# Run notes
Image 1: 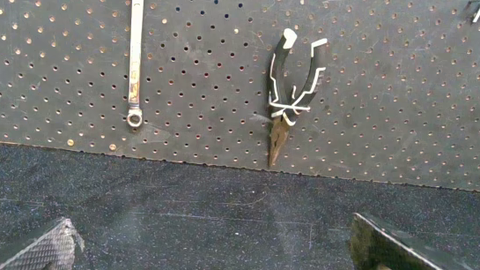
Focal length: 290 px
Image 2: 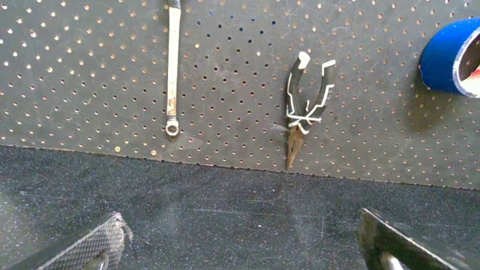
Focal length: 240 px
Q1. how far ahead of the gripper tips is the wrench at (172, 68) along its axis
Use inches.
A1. 9.6 in.

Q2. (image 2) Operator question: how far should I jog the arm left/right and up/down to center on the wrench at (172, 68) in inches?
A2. Left: 3.8 in, up: 0.5 in.

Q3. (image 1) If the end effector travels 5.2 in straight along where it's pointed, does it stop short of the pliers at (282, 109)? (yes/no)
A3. Yes.

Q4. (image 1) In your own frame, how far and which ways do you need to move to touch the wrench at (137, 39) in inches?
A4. Left: 3.5 in, up: 0.8 in, forward: 9.7 in.

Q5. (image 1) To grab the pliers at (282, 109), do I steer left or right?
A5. Right.

